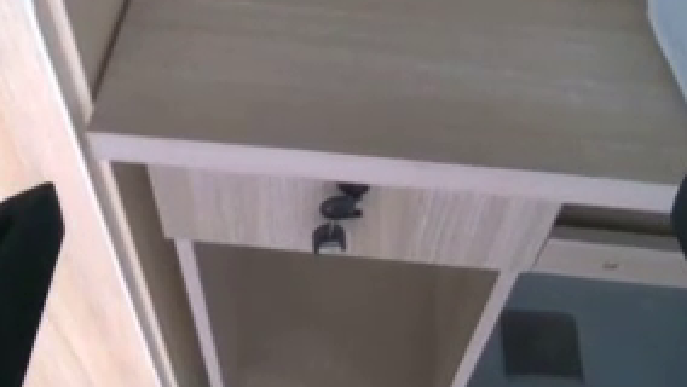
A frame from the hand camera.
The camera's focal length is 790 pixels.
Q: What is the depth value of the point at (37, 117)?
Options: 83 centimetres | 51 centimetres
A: 51 centimetres
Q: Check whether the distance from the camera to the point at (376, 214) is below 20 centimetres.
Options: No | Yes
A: No
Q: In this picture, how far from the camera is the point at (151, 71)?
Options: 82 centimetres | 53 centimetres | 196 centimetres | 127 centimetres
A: 53 centimetres
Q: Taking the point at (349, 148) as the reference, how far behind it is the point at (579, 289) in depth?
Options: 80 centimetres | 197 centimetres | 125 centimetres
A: 80 centimetres
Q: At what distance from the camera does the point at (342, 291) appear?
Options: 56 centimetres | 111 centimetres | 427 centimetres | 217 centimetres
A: 111 centimetres
